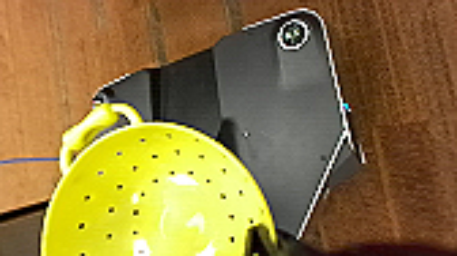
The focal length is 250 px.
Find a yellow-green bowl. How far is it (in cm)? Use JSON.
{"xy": [156, 197], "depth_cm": 15.4}
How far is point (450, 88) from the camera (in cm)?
56.0
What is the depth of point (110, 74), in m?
1.031
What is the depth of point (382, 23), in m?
0.609
